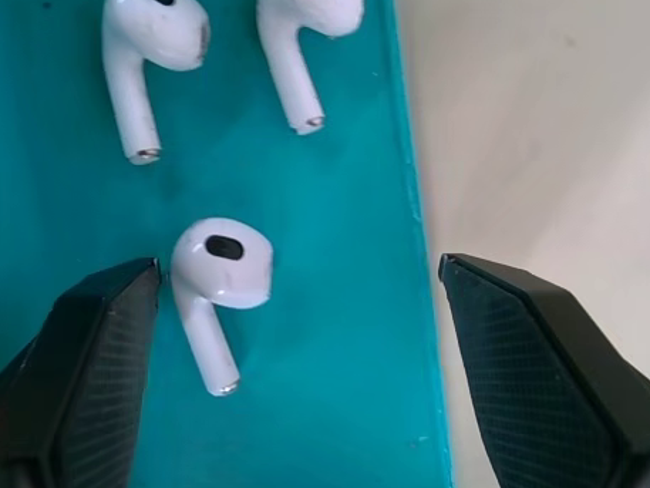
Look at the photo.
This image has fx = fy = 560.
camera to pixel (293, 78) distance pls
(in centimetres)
11.1
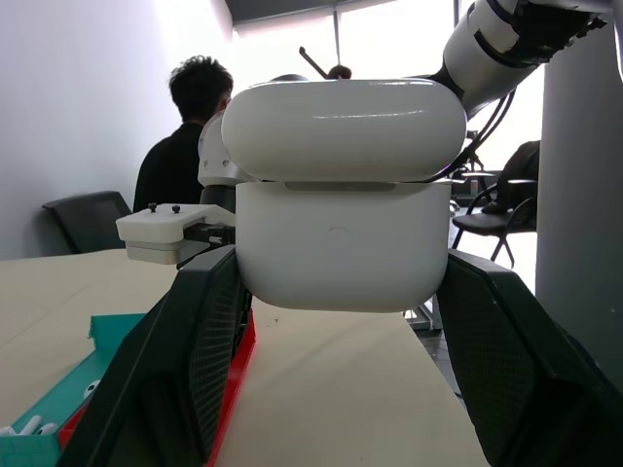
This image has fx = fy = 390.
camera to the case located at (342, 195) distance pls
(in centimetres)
8.5
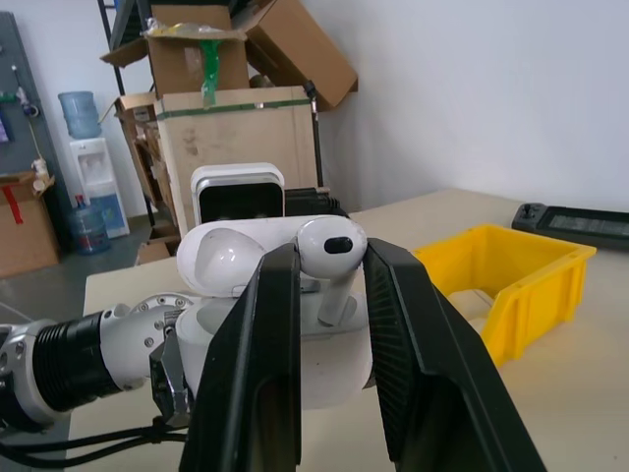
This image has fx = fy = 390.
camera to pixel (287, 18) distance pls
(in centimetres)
103.2
